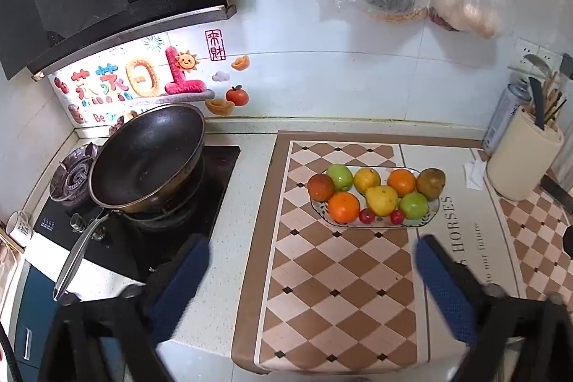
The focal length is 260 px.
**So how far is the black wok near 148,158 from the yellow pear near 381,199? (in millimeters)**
557

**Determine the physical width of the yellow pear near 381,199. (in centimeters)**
6

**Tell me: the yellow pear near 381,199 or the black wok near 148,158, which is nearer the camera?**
yellow pear

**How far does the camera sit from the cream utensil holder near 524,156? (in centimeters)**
44

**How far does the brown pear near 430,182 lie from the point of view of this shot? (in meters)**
0.47

